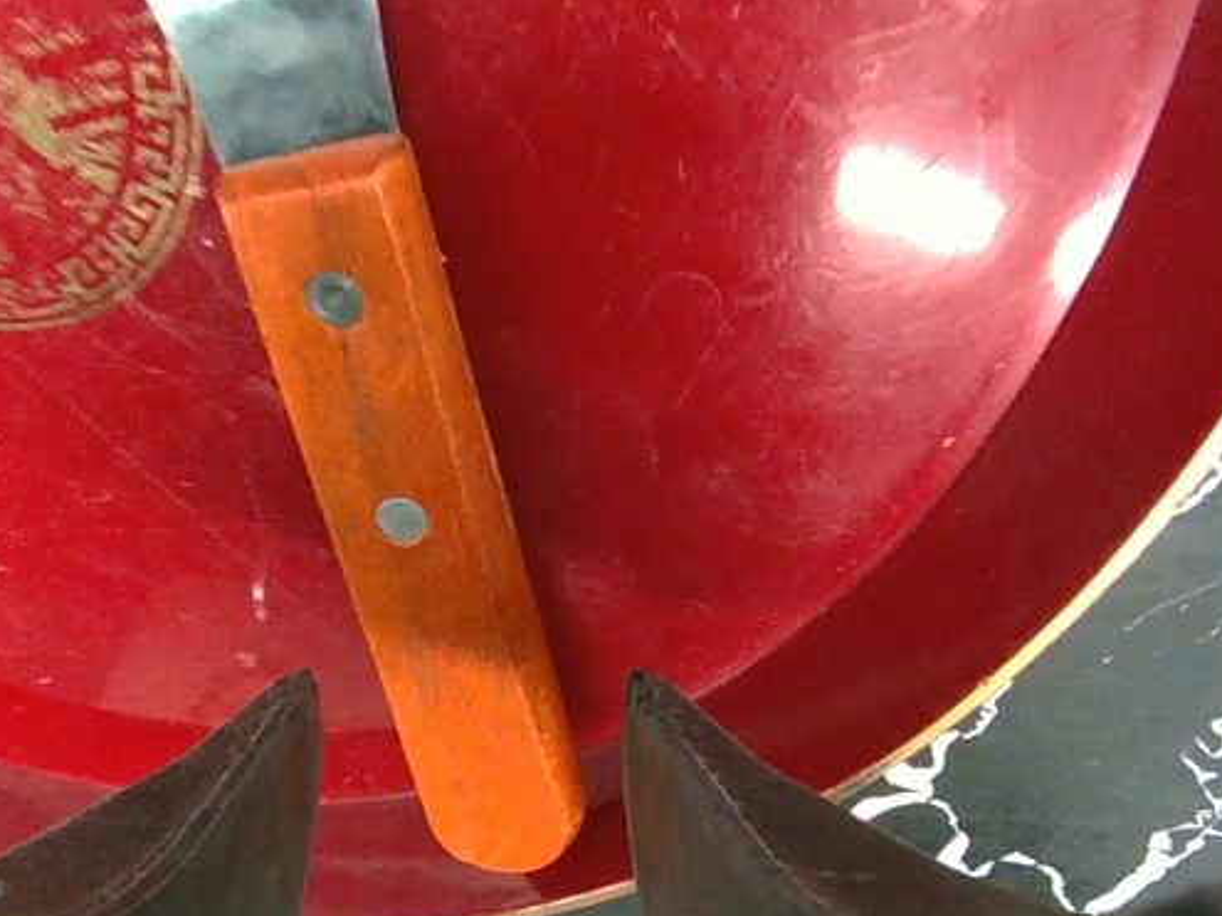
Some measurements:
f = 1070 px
Question: Can you estimate how wide the wooden handle at pixel (324, 213) actually is in cm? Use a full sentence.
Answer: The span of the wooden handle at pixel (324, 213) from edge to edge is 2.3 cm.

Question: How far is the wooden handle at pixel (324, 213) from me, looking through this camera in cm? Use a full sentence.
Answer: The distance from the camera to the wooden handle at pixel (324, 213) is 11.5 cm.

Question: What's the distance between the wooden handle at pixel (324, 213) and the red plate at pixel (791, 164) in cm? Use a full sentence.
Answer: Measured in 3D, the distance from the wooden handle at pixel (324, 213) to the red plate at pixel (791, 164) is 5.3 cm.

